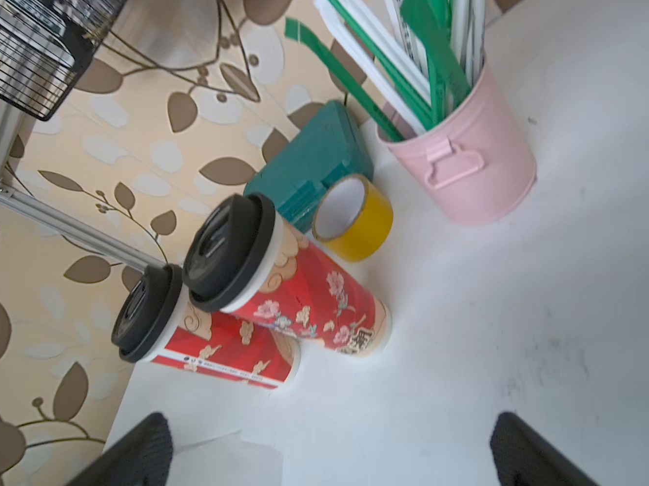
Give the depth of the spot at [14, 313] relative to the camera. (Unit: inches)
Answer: 28.0 in
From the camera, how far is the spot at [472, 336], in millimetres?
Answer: 256 mm
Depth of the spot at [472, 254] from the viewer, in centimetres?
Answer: 28.8 cm
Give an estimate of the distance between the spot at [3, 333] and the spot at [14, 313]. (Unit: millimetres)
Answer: 42 mm
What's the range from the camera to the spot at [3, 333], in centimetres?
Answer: 68.7 cm
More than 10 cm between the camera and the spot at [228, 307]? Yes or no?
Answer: yes
